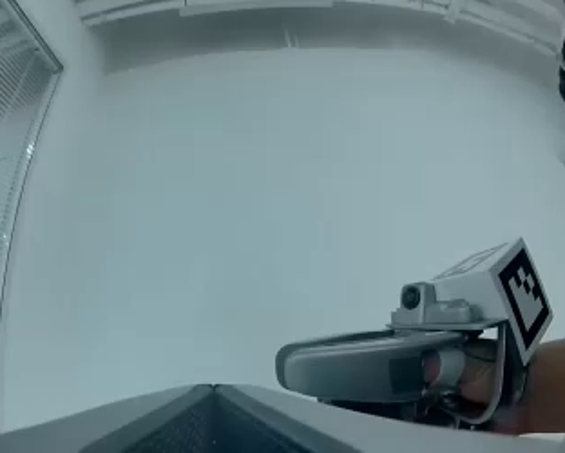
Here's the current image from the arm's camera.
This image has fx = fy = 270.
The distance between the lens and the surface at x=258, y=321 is 96.5 centimeters.
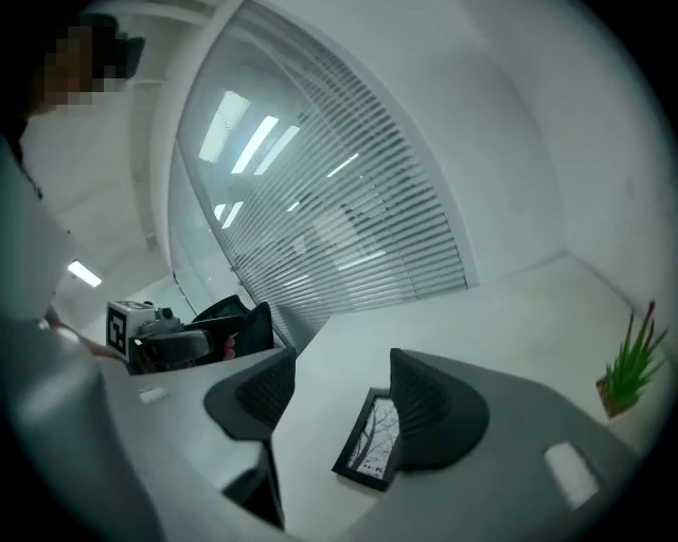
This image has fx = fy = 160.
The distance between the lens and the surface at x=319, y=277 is 62.3 centimeters.
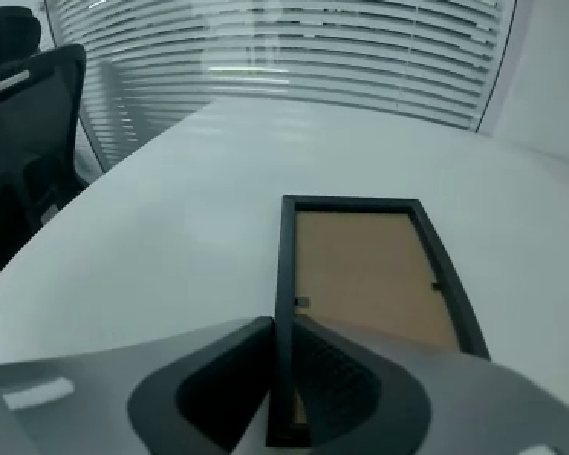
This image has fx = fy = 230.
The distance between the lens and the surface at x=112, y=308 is 12.4 centimeters.
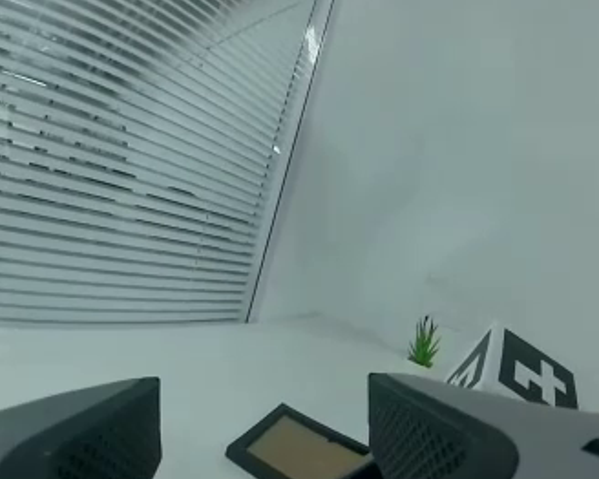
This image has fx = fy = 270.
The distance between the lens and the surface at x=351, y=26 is 74.4 centimeters.
